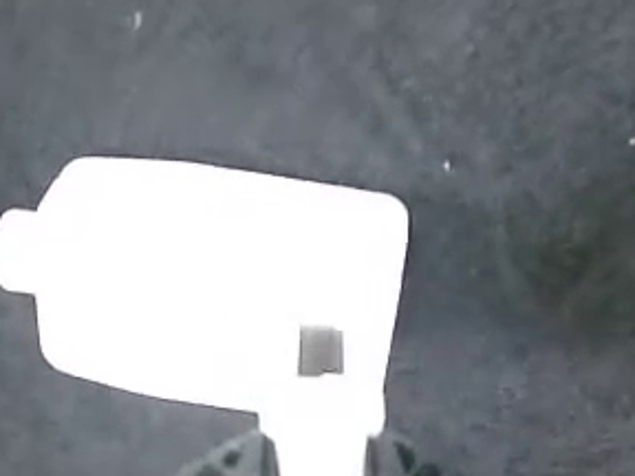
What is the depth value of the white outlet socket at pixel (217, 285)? 5 inches.
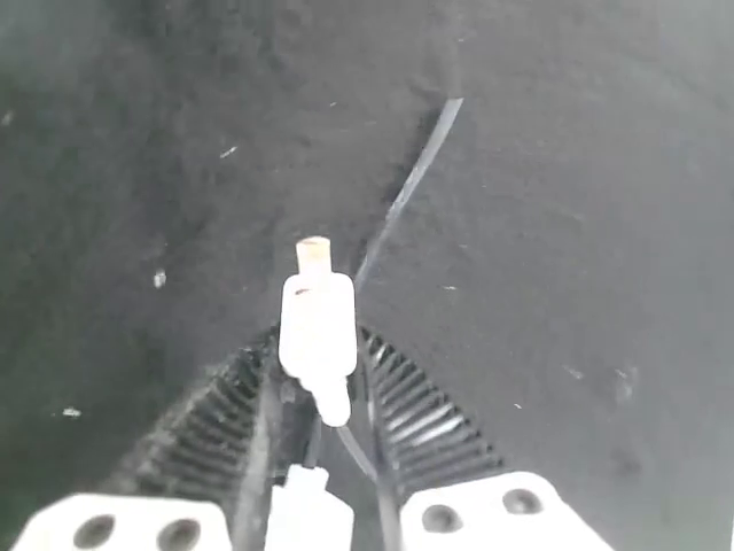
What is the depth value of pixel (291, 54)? 6 inches.
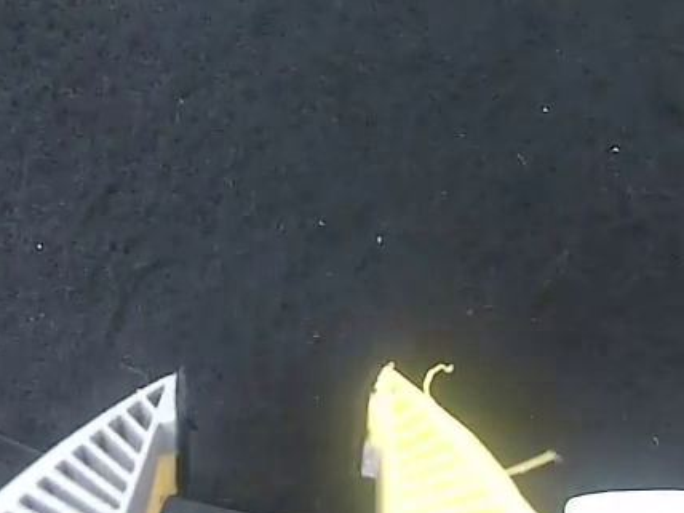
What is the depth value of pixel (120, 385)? 7 inches.
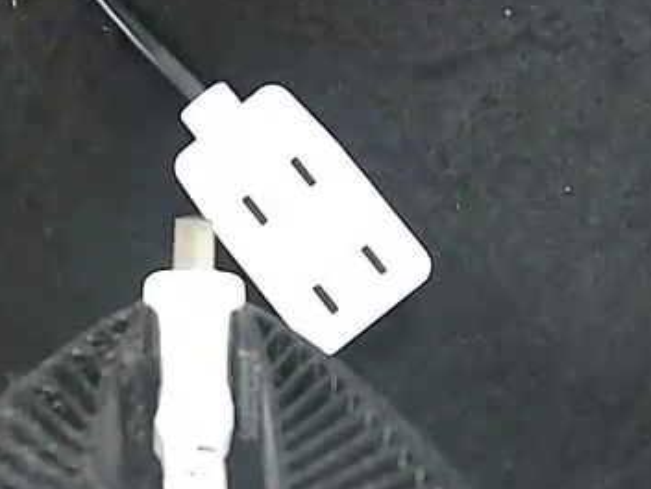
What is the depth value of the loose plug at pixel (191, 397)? 5 inches.
